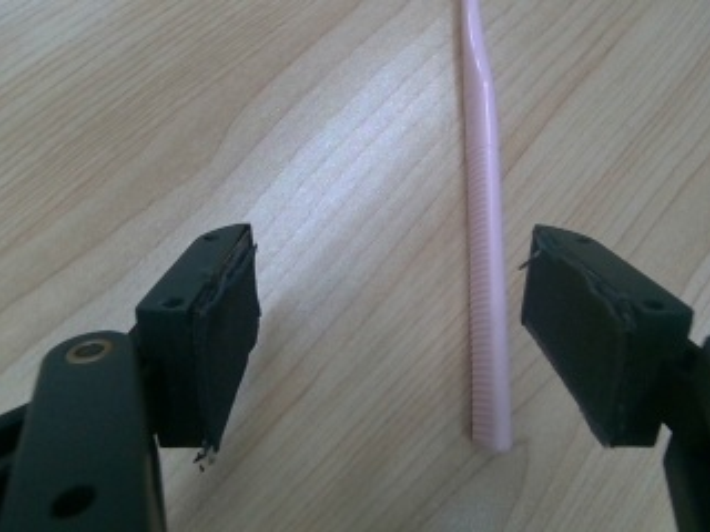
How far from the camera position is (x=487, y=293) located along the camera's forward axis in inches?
5.56

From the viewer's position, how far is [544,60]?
0.544 ft

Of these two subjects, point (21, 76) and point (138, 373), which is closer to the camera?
point (138, 373)

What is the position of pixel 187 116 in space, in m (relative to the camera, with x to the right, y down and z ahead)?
(-0.051, -0.046, 0.148)

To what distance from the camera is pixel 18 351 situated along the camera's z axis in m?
0.129

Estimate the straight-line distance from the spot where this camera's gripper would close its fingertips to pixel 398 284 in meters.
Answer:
0.037

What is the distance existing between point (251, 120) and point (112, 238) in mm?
54

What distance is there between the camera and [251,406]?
0.131 meters

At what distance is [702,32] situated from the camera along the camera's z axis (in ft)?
0.576

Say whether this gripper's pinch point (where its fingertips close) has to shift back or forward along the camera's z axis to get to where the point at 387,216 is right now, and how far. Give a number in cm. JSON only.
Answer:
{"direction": "forward", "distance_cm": 3.9}

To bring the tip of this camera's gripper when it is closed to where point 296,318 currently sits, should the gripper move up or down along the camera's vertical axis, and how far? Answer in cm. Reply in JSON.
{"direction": "down", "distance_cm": 1.9}

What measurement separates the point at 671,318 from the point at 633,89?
128 mm

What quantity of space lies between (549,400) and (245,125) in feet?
0.403

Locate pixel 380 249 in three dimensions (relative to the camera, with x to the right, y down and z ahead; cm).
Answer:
(0.8, -0.5, 14.4)

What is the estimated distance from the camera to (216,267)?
0.277 ft

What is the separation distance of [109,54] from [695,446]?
0.177m

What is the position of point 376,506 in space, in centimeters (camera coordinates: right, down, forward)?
(0.6, 6.4, 12.8)

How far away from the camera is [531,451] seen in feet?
0.441

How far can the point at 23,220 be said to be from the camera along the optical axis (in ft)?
0.448

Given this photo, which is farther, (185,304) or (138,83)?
(138,83)

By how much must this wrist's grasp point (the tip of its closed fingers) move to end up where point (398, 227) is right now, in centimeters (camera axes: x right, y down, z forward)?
(0.7, -0.7, 3.9)

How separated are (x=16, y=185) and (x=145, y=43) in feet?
0.191

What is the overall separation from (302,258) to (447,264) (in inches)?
1.70

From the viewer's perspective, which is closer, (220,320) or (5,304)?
(220,320)

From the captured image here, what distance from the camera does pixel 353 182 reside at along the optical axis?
0.487 feet
